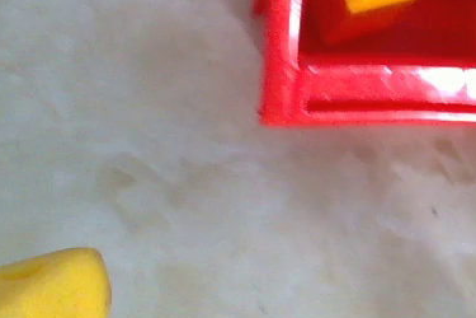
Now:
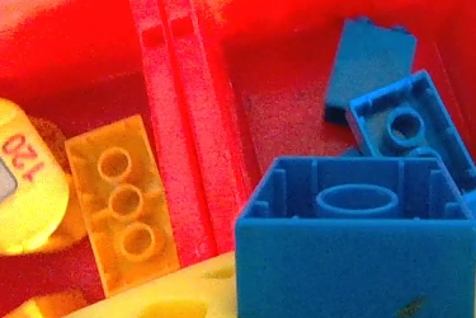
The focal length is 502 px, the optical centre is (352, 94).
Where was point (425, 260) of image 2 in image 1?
moved
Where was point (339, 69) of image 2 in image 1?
out of view
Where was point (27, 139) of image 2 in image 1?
out of view
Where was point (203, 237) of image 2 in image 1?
out of view
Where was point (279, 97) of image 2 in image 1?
out of view
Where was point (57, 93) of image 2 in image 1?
out of view
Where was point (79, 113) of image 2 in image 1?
out of view
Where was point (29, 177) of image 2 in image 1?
out of view
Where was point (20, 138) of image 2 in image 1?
out of view
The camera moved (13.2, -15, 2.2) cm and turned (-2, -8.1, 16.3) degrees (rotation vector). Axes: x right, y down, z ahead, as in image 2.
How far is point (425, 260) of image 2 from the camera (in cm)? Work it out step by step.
In image 1: it moved, so can't triangulate
Depth by eye ~ 6.4 cm
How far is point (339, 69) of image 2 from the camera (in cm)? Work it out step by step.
In image 1: out of view, so can't triangulate
Depth by eye ~ 20.6 cm
